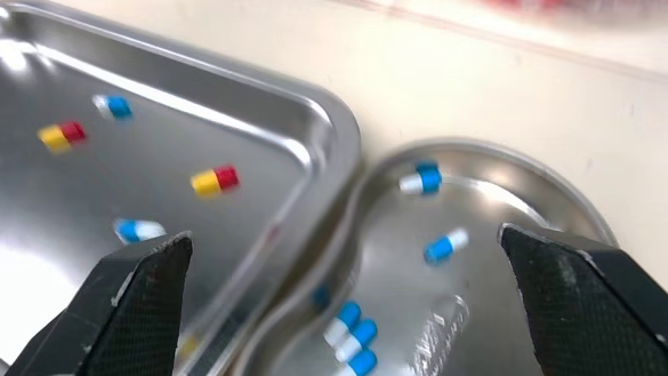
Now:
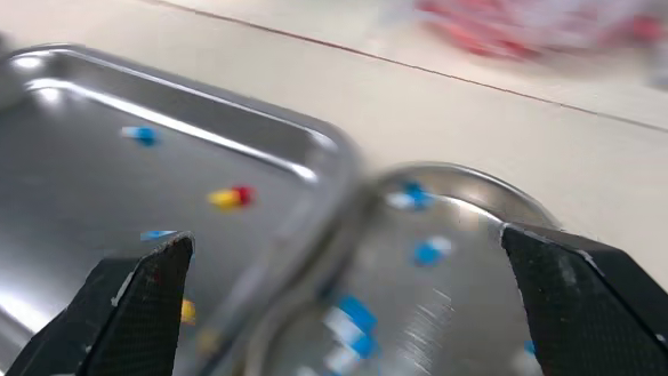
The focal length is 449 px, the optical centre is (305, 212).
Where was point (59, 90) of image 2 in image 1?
[22, 54]
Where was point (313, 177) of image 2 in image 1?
[310, 157]
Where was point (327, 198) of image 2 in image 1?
[326, 182]
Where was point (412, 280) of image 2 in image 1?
[424, 282]
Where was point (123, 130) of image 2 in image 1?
[94, 101]
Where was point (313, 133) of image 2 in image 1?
[311, 105]
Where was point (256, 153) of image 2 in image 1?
[244, 128]
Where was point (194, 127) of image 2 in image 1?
[175, 96]
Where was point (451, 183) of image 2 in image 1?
[473, 162]
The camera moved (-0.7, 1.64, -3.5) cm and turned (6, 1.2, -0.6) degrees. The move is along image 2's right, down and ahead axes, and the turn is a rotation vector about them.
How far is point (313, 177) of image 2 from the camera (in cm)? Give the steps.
Match in image 1: (310, 157)
Lens distortion: small
Corrected for the turn = (310, 157) rotated by (-6, -1.2, 0.6) degrees = (301, 204)
Shift in y = 204 - 177 = 27 px
Pixels from centre = 204 - 212 = -8 px
Depth = (focal length * move down - pixels from centre * move ahead) / shift = (449 * 1.64 - (-8) * (-3.5)) / 27 = (736.36 - 28) / 27 = 708.36 / 27 = 26.2 cm
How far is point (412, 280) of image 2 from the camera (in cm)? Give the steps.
Match in image 1: (424, 282)
Lens distortion: small
Corrected for the turn = (424, 282) rotated by (-6, -1.2, 0.6) degrees = (416, 332)
Shift in y = 332 - 280 = 52 px
Pixels from centre = 332 - 212 = 120 px
Depth = (focal length * move down - pixels from centre * move ahead) / shift = (449 * 1.64 - 120 * (-3.5)) / 52 = (736.36 - (-420)) / 52 = 1156.36 / 52 = 22.2 cm
